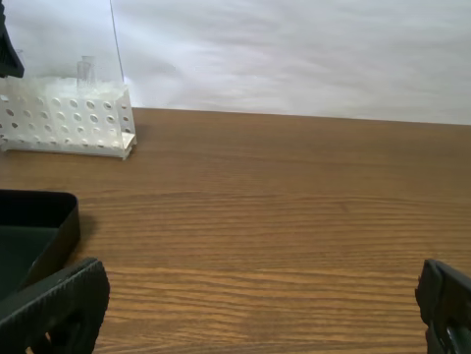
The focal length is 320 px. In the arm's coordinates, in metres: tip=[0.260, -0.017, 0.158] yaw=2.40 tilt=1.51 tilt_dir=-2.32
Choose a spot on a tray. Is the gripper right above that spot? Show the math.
Tray: pixel (8, 236)
Going straight down, the gripper lands: below the picture
Gap right in the picture ≈ -0.251 m
Gap up in the picture ≈ 0.173 m
Picture right, in the arm's axes = (cos(yaw), sin(yaw)) = (cos(2.40), sin(2.40)) = (-0.737, 0.675)
Picture up, in the arm's axes = (-sin(yaw), cos(yaw)) = (-0.675, -0.737)
Move = gap right × picture right + gap up × picture up = -0.251 × (-0.737, 0.675) + 0.173 × (-0.675, -0.737) = (0.068, -0.297) m
New position = tip + move = (0.260, -0.017) + (0.068, -0.297) = (0.328, -0.314) m
Distance to move = √(0.068² + (-0.297)²) = 0.305 m
Lined up (within 0.02 m)? 0.305 ≥ 0.02, so no
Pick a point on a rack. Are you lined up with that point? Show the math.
Rack: pixel (58, 122)
Going straight down, the gripper lands: below the picture
Gap right in the picture ≈ -0.272 m
Gap up in the picture ≈ 0.331 m
Picture right, in the arm's axes = (cos(yaw), sin(yaw)) = (cos(2.40), sin(2.40)) = (-0.737, 0.675)
Picture up, in the arm's axes = (-sin(yaw), cos(yaw)) = (-0.675, -0.737)
Move = gap right × picture right + gap up × picture up = -0.272 × (-0.737, 0.675) + 0.331 × (-0.675, -0.737) = (-0.023, -0.428) m
New position = tip + move = (0.260, -0.017) + (-0.023, -0.428) = (0.237, -0.445) m
Distance to move = √((-0.023)² + (-0.428)²) = 0.429 m
Lined up (within 0.02 m)? 0.429 ≥ 0.02, so no
